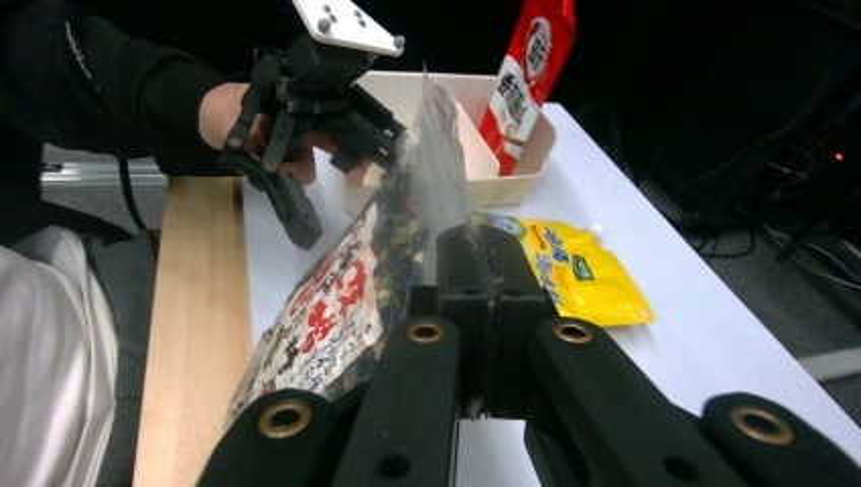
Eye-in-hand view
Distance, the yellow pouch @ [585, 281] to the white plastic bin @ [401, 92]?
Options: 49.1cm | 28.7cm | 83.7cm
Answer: 28.7cm
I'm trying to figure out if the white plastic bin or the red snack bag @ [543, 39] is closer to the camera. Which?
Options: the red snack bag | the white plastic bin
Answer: the red snack bag
